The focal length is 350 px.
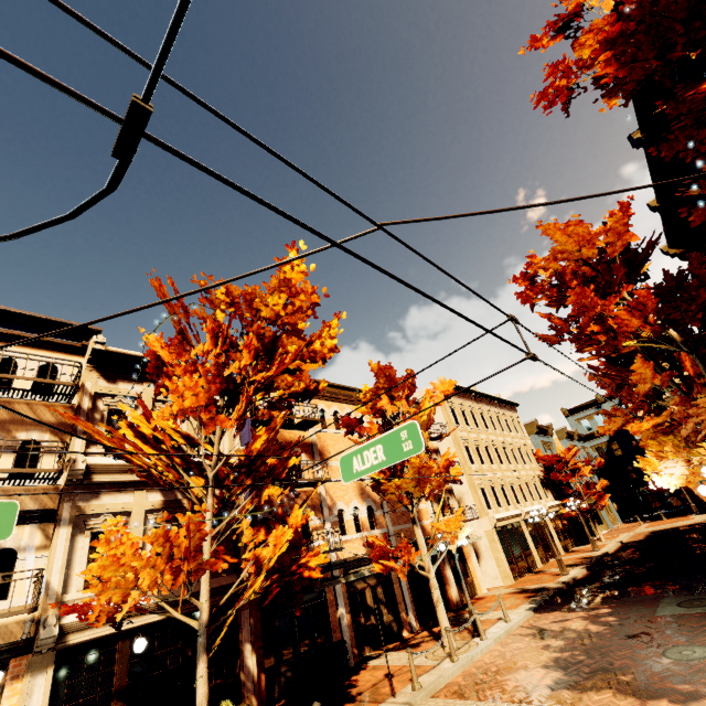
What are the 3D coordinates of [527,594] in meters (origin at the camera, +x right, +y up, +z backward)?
(8.68, -11.97, -17.53)

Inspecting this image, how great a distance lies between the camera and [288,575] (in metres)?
7.81

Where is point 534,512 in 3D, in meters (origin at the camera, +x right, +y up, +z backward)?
(10.84, -9.52, -21.08)

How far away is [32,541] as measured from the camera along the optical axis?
9.15m

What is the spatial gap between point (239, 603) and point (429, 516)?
1515 cm

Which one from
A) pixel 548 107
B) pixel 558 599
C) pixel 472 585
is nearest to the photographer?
pixel 548 107

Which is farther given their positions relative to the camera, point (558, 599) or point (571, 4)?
point (558, 599)

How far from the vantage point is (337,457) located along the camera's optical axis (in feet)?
58.4

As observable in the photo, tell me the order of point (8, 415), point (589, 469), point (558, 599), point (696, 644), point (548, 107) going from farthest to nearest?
point (589, 469)
point (558, 599)
point (8, 415)
point (696, 644)
point (548, 107)

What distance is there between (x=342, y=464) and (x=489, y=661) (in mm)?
9731

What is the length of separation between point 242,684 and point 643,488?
5312 cm

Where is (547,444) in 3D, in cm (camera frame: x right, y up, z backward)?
(2063, -964, -3741)

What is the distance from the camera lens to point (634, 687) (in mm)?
7312

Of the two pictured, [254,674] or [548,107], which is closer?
[548,107]

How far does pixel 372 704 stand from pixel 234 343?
33.3 feet

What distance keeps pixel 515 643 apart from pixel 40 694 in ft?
42.5

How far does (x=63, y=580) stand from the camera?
904 cm

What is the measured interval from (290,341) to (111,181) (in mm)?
7983

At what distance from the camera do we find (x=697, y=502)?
3300cm

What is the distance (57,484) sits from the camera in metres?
10.0

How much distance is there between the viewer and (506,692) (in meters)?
8.47

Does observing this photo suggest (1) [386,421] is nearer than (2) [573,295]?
No

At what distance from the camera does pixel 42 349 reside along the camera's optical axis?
11422 millimetres
